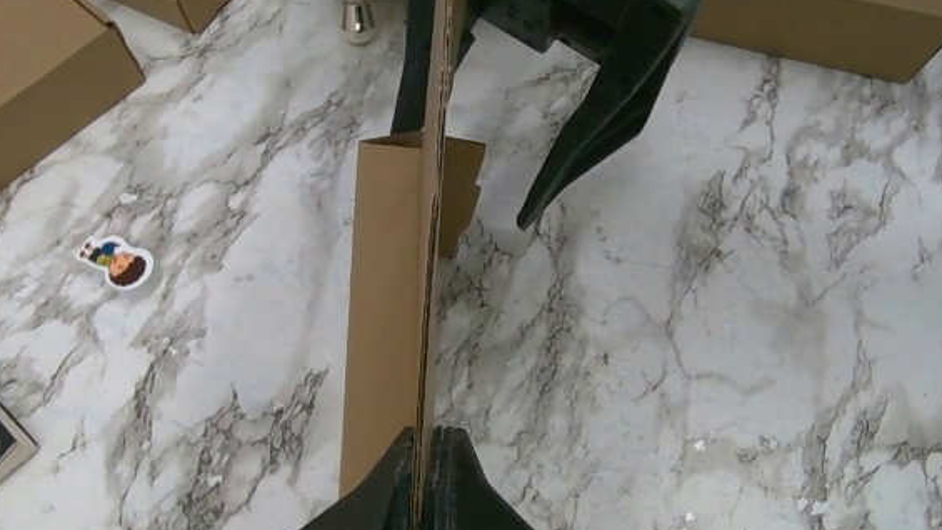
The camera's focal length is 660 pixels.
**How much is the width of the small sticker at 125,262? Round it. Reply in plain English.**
I'd put it at 3 cm.

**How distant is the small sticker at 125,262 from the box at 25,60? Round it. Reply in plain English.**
I get 15 cm.

